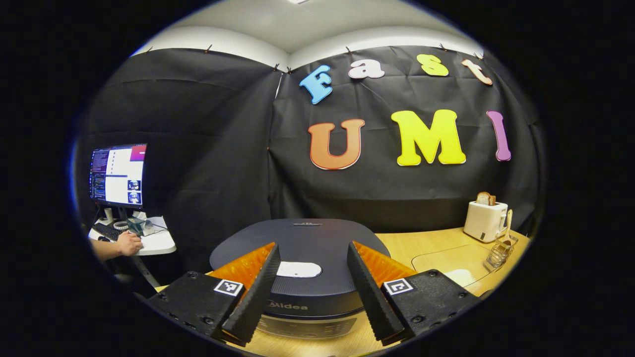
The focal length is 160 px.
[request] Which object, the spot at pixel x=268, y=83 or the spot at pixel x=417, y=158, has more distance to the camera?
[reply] the spot at pixel x=268, y=83
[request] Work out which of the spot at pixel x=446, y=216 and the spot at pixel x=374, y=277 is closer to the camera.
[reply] the spot at pixel x=374, y=277
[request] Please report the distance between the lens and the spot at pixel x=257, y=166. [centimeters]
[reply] 87.3 cm
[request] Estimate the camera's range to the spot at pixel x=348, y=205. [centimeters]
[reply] 70.8 cm
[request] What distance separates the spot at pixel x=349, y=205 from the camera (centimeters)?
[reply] 70.6 cm
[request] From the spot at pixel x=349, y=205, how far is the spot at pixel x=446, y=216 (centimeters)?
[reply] 47.8 cm
